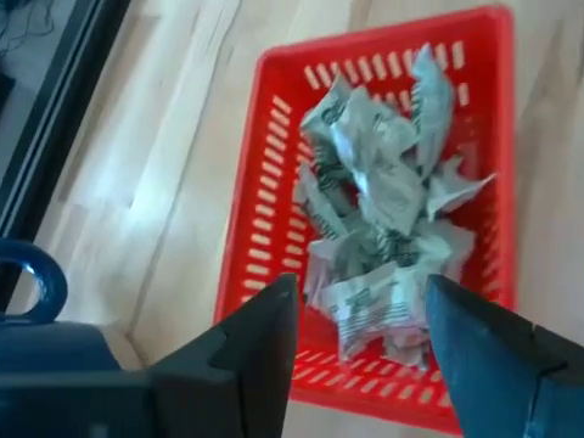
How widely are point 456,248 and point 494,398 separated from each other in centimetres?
9.4

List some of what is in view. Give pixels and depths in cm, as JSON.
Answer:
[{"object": "red basket", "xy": [253, 237], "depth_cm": 18.7}]

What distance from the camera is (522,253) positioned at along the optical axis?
0.544 ft

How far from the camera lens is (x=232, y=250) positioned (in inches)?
6.85

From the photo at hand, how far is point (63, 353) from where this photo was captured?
0.699ft

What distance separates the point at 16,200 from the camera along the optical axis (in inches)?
13.12

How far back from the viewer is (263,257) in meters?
0.188

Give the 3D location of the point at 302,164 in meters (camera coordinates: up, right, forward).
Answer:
(0.027, 0.006, 0.200)

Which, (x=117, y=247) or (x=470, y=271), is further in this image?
(x=117, y=247)

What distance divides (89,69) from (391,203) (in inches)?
12.23

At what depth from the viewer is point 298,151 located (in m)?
0.203

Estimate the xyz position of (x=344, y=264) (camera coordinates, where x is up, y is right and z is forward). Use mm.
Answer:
(-21, 25, 179)

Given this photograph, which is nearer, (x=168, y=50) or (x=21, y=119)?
(x=168, y=50)

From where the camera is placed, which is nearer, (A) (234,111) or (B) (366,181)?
(B) (366,181)

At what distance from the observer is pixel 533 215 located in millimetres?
167

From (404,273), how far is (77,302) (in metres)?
0.244

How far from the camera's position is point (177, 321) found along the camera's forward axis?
24.7 centimetres

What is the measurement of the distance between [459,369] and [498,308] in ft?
0.052
